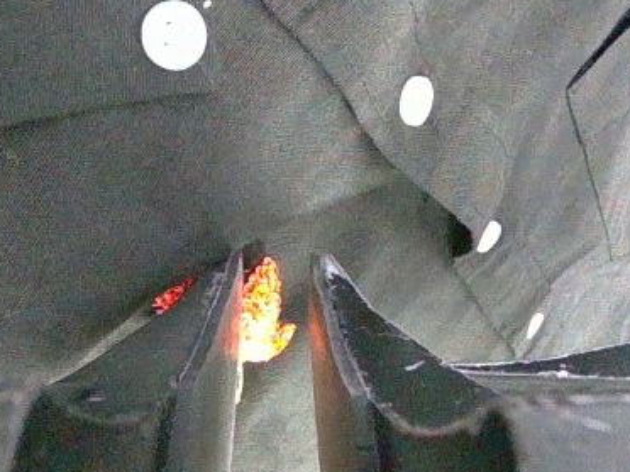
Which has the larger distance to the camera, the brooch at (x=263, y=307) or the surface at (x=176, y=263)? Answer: brooch at (x=263, y=307)
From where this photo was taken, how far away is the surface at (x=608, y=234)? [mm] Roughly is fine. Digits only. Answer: 297
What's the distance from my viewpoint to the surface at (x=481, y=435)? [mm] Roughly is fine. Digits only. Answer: 34
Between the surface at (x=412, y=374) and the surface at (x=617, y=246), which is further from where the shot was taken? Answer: surface at (x=617, y=246)
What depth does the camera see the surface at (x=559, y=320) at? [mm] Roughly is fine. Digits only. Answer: 313
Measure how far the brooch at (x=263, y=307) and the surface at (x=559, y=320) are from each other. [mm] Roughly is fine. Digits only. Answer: 195
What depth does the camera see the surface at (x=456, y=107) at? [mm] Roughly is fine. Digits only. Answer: 178
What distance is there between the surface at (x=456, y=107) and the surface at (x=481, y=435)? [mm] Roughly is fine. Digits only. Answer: 154
